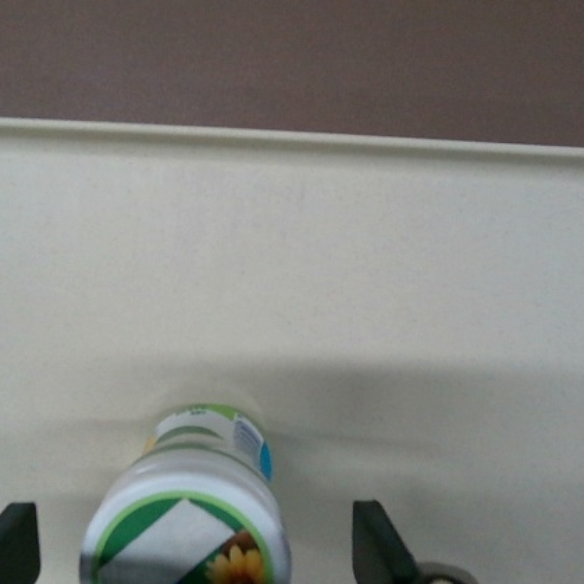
Input: image from the wrist: is it up or down to get on the cream tray @ column 406, row 266
Output: up
Input: How far past the fingertips, in the pointing direction, is the cream tray @ column 406, row 266 (inches)?
Output: 2.6
Input: What is the full left/right, up/down, forward/back move of the jaws toward the green gum @ column 188, row 558 (inches)? Count right and up and forward as positive.
Output: +0.0, -0.1, -0.9
Input: Could you tell me how far to the left or right the cream tray @ column 406, row 266 is from the fingers (inches)? Positive means right.
Output: +3.1
